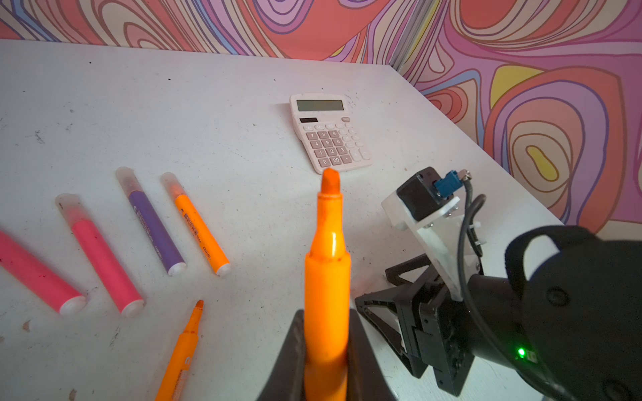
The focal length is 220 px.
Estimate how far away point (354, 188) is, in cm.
36.1
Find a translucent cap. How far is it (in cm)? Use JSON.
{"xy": [125, 176], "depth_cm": 25.1}
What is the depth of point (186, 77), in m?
0.393
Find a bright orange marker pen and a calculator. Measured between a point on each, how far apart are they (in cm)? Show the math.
Bright orange marker pen: pixel (201, 234), depth ~ 23.2 cm
Calculator: pixel (331, 137), depth ~ 38.3 cm
Difference in the image plane ~ 19.2 cm
Depth difference = 38.3 - 23.2 = 15.1 cm
Distance = sqrt(difference in the image plane**2 + depth difference**2) = sqrt(19.2**2 + 15.1**2) = 24.4 cm
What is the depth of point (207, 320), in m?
0.203
